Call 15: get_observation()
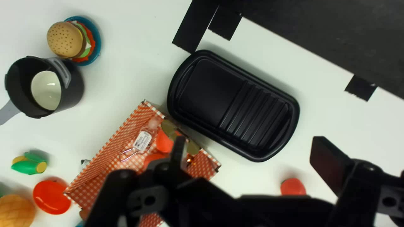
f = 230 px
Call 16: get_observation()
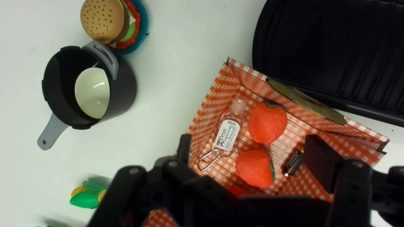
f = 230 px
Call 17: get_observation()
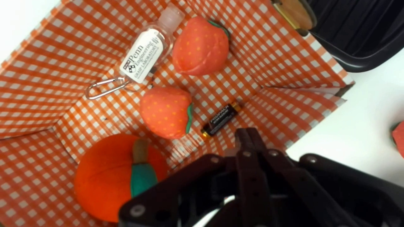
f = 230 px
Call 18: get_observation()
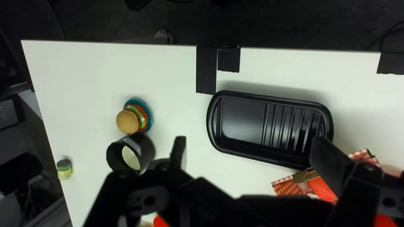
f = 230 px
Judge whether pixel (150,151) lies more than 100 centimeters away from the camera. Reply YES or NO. NO
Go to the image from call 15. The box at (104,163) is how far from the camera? 49.7 centimeters
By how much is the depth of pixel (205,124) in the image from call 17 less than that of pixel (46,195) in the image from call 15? 29.7 centimeters
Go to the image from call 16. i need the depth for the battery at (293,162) 32.5 centimeters
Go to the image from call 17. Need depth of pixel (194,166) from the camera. 11.5 centimeters
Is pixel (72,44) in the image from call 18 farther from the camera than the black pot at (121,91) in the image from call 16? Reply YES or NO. YES
